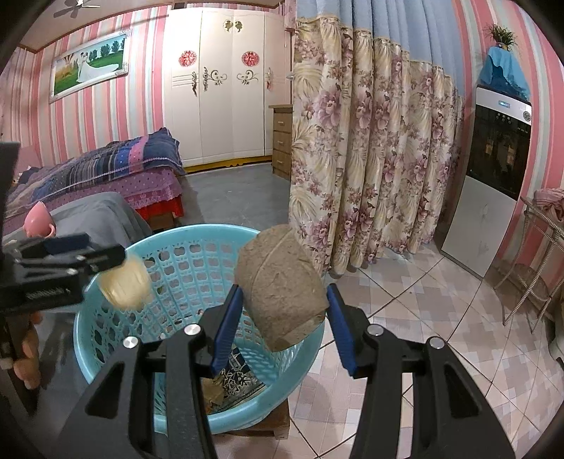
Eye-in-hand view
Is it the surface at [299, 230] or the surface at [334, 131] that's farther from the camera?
the surface at [299, 230]
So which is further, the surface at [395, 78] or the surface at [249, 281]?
the surface at [395, 78]
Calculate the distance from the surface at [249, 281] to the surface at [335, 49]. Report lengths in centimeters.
60.6 cm
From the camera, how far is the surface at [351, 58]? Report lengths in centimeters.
45.8 cm
